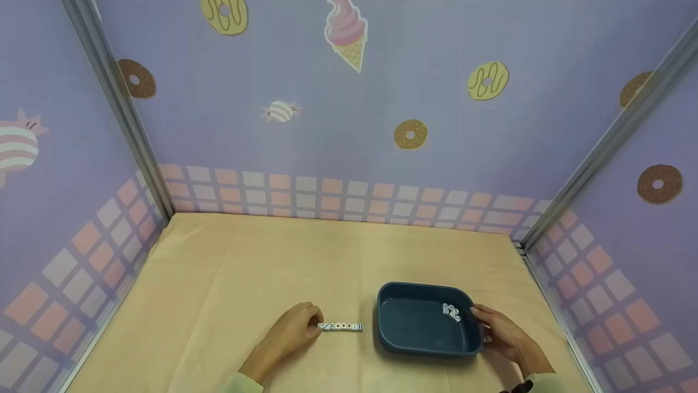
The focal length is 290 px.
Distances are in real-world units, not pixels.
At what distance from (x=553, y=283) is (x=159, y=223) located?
4.105ft

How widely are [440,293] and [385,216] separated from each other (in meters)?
0.29

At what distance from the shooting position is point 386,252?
884mm

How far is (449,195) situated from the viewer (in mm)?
887

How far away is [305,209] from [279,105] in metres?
0.35

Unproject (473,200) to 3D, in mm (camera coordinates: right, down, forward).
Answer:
(383, -6, 901)

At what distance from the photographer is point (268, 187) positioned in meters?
0.87

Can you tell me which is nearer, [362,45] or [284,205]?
[362,45]

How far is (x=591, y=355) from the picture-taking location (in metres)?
0.76

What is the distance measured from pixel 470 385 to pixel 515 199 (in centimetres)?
56.0

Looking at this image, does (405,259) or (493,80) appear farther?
(405,259)

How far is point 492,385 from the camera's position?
0.64m

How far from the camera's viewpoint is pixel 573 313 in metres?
0.82

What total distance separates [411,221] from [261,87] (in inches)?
23.89

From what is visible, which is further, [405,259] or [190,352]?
[405,259]

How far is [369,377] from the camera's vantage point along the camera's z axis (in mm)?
626

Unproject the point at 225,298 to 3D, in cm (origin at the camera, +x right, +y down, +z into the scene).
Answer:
(-32.0, 24.4, 72.5)

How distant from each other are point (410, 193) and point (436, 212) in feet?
0.41

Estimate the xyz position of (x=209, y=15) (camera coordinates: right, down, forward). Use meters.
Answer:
(-0.285, -0.374, 0.573)

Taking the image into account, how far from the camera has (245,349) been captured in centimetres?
63.9

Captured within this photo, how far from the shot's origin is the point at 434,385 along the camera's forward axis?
0.63 meters
